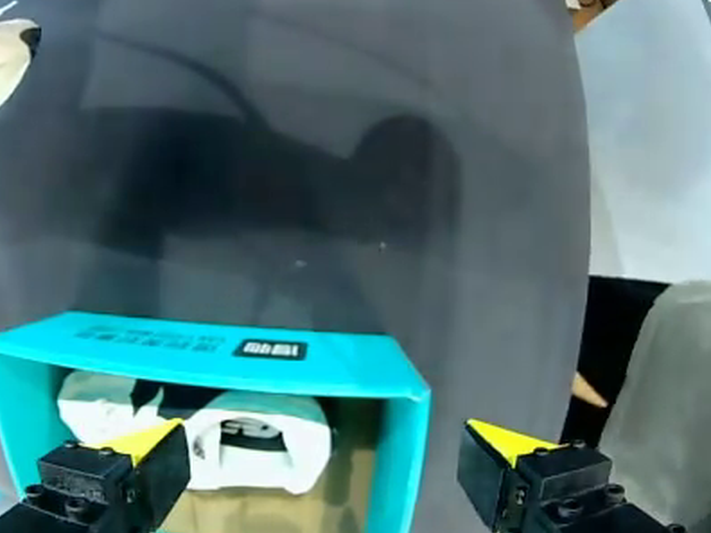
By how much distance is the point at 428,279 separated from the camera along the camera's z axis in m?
0.370

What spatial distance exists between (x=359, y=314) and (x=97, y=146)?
340 mm

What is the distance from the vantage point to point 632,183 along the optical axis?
79.3 centimetres

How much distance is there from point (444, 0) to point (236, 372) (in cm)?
43.7

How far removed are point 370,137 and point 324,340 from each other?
0.198 metres

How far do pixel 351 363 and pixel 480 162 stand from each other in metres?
0.241

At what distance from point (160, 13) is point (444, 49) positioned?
32.6cm

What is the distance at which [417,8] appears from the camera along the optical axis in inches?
13.85

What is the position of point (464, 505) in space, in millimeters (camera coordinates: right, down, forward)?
(141, 294, 393)

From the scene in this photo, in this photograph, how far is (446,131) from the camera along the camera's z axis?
36.3cm

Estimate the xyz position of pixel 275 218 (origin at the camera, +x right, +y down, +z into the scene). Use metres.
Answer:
(-0.076, -0.047, 0.355)

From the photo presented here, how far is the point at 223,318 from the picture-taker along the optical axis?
0.356 m

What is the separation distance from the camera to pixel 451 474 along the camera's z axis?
387mm

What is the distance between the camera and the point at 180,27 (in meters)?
0.332

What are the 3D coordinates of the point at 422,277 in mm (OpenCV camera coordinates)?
(66, 10, 369)

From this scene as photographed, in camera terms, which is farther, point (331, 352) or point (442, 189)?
point (442, 189)

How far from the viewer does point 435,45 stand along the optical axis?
356 mm

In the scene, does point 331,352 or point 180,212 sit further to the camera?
point 180,212

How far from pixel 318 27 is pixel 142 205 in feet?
0.861

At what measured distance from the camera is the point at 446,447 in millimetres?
384
